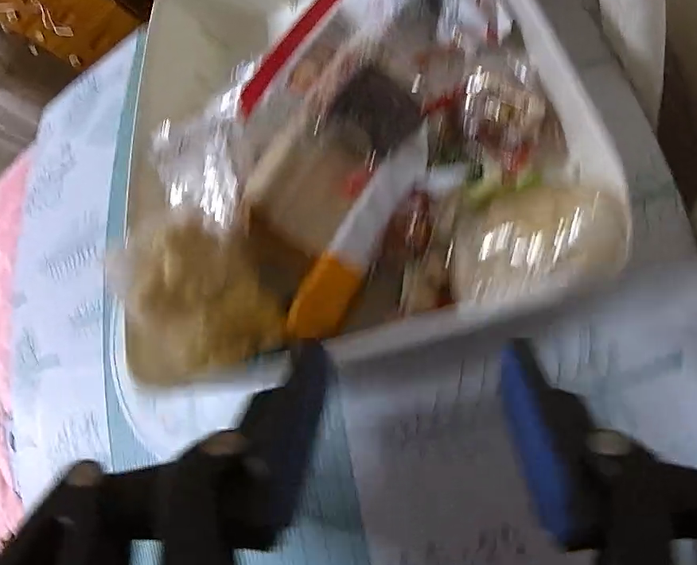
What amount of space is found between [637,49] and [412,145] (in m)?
0.138

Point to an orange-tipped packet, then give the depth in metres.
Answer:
(333, 281), 0.210 metres

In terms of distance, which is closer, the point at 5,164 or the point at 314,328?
the point at 314,328

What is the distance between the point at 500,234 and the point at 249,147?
14.3 cm

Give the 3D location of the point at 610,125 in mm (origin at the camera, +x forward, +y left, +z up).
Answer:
(236, -147, 87)

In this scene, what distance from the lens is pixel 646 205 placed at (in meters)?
0.220

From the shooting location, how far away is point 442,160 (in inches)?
8.93

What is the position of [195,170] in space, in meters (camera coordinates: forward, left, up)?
(0.254, 0.085, 0.059)

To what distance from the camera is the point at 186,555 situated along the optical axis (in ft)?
0.197

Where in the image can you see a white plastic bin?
(508, 321)

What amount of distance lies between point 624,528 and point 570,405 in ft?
0.115

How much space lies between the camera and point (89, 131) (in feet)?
1.633

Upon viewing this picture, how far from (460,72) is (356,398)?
18.8 cm

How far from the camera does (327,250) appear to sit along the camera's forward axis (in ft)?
0.700

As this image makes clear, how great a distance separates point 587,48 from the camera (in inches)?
9.80

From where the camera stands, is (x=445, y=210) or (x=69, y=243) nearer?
(x=445, y=210)

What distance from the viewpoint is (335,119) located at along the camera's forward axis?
0.738ft

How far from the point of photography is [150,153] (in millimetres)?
285
